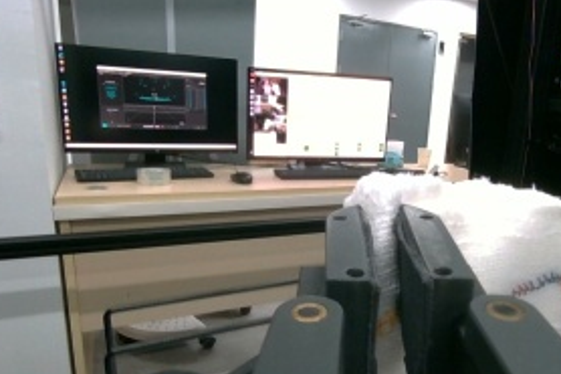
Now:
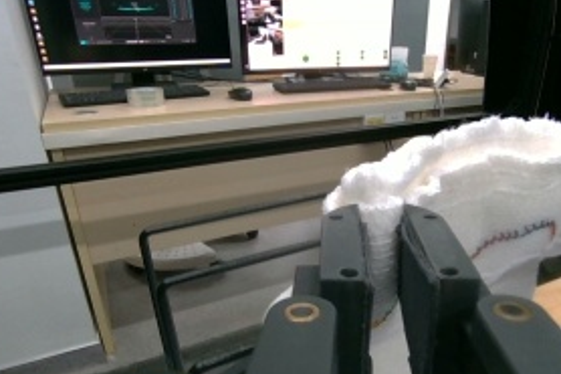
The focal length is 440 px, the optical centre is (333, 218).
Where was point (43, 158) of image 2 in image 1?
[51, 229]
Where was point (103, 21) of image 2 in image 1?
[125, 108]
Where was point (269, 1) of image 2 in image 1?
[276, 96]
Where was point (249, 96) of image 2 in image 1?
[249, 180]
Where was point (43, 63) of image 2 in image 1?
[66, 142]
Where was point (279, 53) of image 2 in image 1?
[282, 142]
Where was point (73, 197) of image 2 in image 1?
[73, 266]
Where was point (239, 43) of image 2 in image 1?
[245, 131]
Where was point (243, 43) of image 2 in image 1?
[249, 132]
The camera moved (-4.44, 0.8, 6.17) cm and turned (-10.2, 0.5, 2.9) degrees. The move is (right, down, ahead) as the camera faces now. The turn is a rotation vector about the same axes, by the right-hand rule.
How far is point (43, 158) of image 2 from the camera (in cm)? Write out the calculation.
In image 1: (51, 229)
Lens distortion: small
Without the rotation = (51, 229) rotated by (10.2, -0.5, -2.9) degrees = (42, 165)
Shift in y = 165 - 158 = 7 px, too small to triangulate
Depth by eye ≈ 107.4 cm
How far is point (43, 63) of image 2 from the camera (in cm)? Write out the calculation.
In image 1: (66, 142)
Lens distortion: small
Without the rotation = (66, 142) rotated by (10.2, -0.5, -2.9) degrees = (43, 72)
Shift in y = 72 - 63 = 9 px, too small to triangulate
Depth by eye ≈ 134.1 cm
